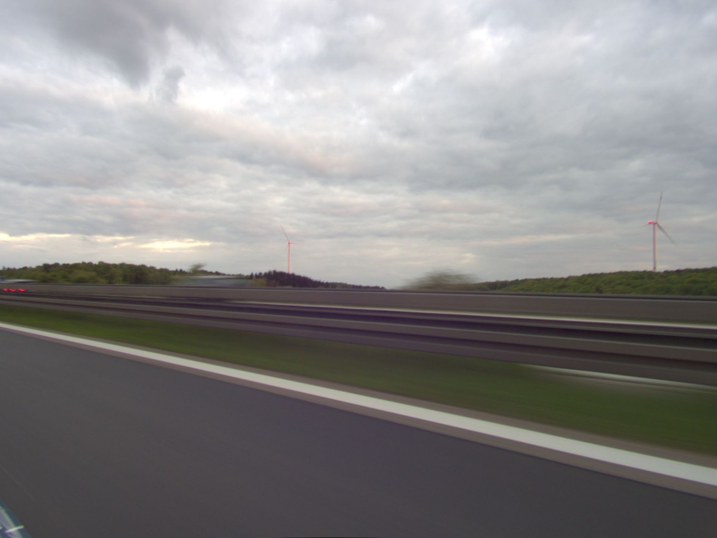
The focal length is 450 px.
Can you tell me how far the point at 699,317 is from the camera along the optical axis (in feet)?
14.0

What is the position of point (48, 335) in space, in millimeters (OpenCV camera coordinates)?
(-7808, 1627, 10847)

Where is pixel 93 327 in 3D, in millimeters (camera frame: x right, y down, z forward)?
(-7038, 1510, 11480)

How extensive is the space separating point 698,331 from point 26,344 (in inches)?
472

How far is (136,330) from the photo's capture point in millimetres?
10693

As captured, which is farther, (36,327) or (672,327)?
(36,327)

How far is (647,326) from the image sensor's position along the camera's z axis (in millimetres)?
6387

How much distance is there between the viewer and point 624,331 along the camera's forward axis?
6.28m

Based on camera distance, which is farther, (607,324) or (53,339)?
(53,339)

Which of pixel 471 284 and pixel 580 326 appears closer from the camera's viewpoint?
pixel 580 326

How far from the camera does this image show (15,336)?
10.7 meters

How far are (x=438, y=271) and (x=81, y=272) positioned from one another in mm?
51317

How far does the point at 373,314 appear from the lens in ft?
28.3

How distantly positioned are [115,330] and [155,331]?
1943 mm

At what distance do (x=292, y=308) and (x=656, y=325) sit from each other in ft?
22.7

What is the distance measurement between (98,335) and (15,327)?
4.21 meters

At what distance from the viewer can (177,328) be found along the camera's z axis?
9779 millimetres

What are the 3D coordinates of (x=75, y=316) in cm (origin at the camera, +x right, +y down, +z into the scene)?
(-930, 152, 1417)

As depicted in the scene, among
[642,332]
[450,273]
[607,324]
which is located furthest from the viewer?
[450,273]

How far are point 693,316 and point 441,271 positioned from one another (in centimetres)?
2277

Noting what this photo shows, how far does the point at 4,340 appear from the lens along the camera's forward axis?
32.5 ft

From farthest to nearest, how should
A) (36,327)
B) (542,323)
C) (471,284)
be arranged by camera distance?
1. (471,284)
2. (36,327)
3. (542,323)

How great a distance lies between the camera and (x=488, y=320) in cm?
749
